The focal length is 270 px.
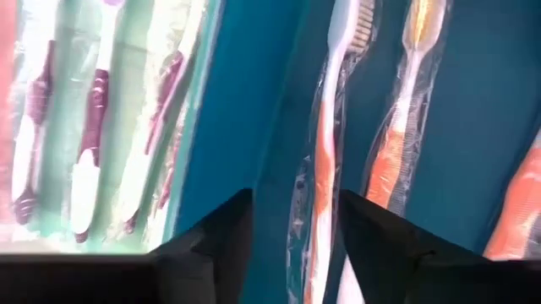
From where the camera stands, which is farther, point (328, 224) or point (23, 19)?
point (23, 19)

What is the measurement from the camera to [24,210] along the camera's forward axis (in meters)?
0.20

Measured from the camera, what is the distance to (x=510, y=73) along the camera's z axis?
0.11 m

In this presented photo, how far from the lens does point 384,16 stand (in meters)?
0.12

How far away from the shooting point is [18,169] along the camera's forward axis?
0.19 m

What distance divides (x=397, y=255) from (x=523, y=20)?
11.1 centimetres

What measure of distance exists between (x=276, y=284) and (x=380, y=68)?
0.13 meters

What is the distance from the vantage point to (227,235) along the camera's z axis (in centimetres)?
6.8

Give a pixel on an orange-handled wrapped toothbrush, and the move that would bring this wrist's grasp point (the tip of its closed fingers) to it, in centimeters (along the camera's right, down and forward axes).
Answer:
(325, 160), offset (1.5, -1.5, 1.5)

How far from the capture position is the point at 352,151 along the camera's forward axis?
0.13 meters

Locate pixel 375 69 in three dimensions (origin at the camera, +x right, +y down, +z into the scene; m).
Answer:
(0.047, -0.038, 0.123)

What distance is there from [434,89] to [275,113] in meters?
0.07

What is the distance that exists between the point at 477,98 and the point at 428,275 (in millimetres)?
96

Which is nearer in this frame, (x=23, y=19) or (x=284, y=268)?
(x=284, y=268)

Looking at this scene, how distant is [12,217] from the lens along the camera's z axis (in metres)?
0.20

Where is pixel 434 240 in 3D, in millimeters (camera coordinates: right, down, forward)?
(40, 21, 66)

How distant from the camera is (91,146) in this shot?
177 mm

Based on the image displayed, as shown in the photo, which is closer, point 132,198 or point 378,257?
point 378,257
